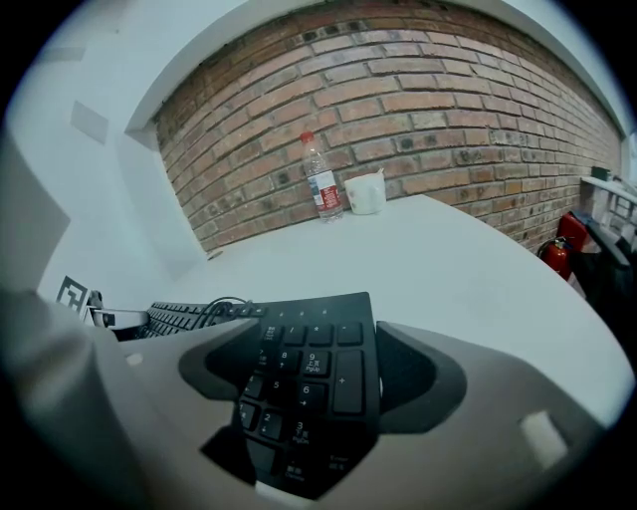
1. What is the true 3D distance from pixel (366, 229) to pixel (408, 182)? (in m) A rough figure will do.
Around 0.24 metres
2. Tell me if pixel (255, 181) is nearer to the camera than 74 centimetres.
Yes
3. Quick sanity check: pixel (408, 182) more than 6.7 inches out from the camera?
Yes
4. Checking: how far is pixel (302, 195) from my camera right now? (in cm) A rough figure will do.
Around 44 centimetres
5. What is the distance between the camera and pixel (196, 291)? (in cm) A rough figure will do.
Around 29 centimetres
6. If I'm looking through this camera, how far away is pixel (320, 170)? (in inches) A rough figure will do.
Around 13 inches
